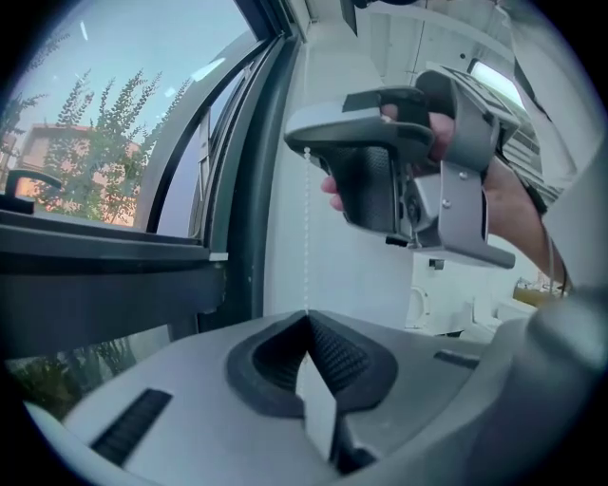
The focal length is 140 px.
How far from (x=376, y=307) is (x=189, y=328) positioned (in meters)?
0.357

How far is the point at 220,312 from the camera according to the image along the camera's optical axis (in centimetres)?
20.7

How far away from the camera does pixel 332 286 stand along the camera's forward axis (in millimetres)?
203

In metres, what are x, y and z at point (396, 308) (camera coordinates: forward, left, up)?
(0.177, -0.134, -0.097)

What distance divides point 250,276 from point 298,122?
0.196 metres

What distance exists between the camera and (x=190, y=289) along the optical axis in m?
0.148

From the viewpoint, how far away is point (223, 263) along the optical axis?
0.207 metres

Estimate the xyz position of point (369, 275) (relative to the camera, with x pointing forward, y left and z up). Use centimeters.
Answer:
(19.1, -9.1, -4.8)

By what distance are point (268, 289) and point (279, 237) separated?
0.293 ft

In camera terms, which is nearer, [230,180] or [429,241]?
[429,241]

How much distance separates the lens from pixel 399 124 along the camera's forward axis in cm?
7.4

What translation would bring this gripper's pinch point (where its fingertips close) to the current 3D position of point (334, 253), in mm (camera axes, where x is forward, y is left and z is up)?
(96, -36, 36)

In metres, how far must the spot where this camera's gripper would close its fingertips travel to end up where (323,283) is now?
0.100

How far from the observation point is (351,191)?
0.121 meters

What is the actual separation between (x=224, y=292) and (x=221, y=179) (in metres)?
0.172

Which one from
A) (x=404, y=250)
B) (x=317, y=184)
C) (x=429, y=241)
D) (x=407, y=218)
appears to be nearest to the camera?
(x=429, y=241)

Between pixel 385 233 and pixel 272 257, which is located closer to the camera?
pixel 385 233

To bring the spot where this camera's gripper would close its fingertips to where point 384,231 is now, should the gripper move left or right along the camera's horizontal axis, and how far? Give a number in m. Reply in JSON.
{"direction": "right", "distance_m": 0.064}

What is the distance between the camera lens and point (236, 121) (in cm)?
17.9

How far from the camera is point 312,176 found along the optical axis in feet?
0.736

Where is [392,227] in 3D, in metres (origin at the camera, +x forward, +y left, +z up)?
(0.115, -0.078, 0.013)

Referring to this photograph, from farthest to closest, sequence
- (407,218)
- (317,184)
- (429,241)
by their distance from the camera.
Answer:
(317,184) > (407,218) > (429,241)

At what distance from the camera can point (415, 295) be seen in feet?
4.009

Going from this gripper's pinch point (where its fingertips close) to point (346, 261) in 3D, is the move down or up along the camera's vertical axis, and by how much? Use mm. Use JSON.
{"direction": "up", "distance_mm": 25}

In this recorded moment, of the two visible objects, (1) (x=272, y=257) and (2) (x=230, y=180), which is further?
(1) (x=272, y=257)

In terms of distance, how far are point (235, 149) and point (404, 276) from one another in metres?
0.314

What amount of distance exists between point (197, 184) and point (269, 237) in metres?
0.197
